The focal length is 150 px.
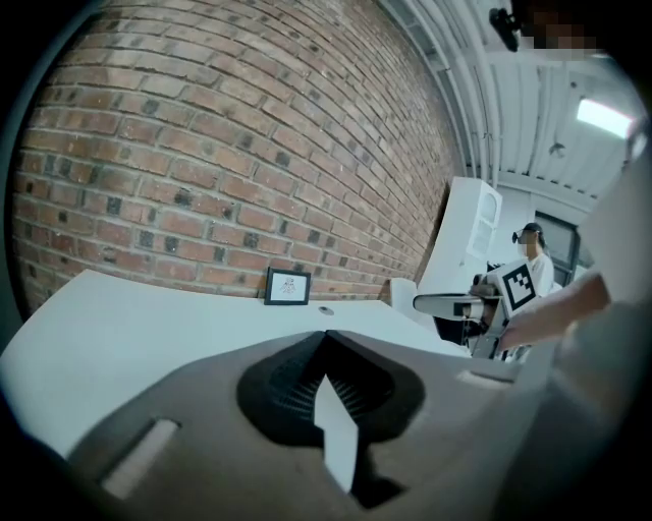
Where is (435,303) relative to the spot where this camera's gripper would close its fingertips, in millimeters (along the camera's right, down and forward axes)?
(154, 14, 85)

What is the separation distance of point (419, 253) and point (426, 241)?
0.140 metres

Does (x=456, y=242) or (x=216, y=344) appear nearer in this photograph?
(x=216, y=344)

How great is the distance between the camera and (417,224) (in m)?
0.948

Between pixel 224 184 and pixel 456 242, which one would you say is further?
pixel 456 242

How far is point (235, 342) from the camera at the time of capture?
25.5 cm

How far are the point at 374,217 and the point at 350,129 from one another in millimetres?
365

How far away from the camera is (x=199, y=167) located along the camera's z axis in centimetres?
25.8

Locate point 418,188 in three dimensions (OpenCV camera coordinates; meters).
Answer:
(0.573, -0.430, 0.822)

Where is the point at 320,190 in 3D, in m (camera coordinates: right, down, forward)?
(-0.016, -0.212, 0.461)

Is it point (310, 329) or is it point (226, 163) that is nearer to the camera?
point (226, 163)

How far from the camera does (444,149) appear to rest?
940 millimetres

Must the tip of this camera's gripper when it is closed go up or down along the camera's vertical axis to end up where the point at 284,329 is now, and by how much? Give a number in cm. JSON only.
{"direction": "down", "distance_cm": 12.4}

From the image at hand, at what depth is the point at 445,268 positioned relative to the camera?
1037 millimetres

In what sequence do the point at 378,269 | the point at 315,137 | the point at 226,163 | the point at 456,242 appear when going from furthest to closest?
the point at 456,242
the point at 378,269
the point at 315,137
the point at 226,163

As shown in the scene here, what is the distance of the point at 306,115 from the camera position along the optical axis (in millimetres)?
344

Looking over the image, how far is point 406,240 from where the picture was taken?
924 millimetres

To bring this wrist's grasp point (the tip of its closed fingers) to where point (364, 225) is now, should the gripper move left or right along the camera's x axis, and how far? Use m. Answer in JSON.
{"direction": "right", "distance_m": 0.156}

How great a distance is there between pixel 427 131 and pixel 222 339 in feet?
4.541

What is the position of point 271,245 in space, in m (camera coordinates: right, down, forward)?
(-0.156, -0.036, 0.431)

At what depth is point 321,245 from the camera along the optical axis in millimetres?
537

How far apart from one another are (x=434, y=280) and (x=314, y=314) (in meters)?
1.099

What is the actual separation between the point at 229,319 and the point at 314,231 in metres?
0.351

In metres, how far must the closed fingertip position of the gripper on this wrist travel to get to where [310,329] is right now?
0.322

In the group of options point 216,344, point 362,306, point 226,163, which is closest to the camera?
point 216,344

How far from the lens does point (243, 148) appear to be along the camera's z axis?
0.299 metres

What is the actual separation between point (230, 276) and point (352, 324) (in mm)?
417
